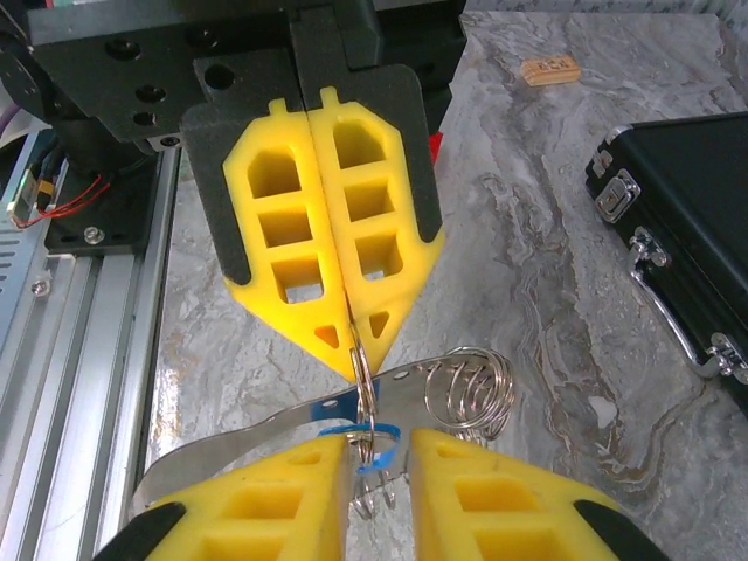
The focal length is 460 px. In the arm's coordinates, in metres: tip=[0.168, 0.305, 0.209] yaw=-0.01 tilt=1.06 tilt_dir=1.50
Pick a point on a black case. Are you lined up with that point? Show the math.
Black case: pixel (666, 180)
Spot straight below the gripper: (342, 548)
Gap right in the picture ≈ 0.231 m
Gap up in the picture ≈ 0.229 m
Picture right, in the arm's axes = (cos(yaw), sin(yaw)) = (cos(-0.01), sin(-0.01)) = (1.000, -0.010)
Picture up, in the arm's axes = (-sin(yaw), cos(yaw)) = (0.010, 1.000)
Move = gap right × picture right + gap up × picture up = 0.231 × (1.000, -0.010) + 0.229 × (0.010, 1.000) = (0.233, 0.227) m
New position = tip + move = (0.168, 0.305) + (0.233, 0.227) = (0.401, 0.532) m
Length of the move = √(0.233² + 0.227²) = 0.325 m
Lined up (within 0.02 m)? 0.325 ≥ 0.02, so no
